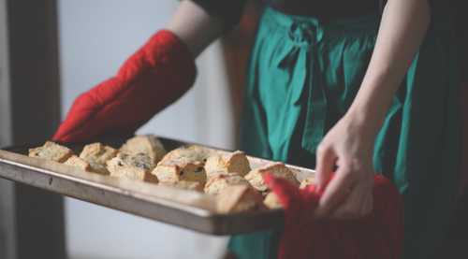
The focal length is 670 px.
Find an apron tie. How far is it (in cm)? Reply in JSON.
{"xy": [314, 82], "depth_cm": 114.6}
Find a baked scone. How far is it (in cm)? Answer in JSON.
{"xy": [181, 170], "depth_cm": 96.8}
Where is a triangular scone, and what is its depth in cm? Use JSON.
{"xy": [274, 171], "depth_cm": 97.8}
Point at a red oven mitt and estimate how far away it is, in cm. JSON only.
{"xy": [132, 92], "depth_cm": 119.3}
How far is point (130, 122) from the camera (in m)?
1.211
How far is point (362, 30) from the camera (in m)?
1.121
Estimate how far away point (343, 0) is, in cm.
111.7
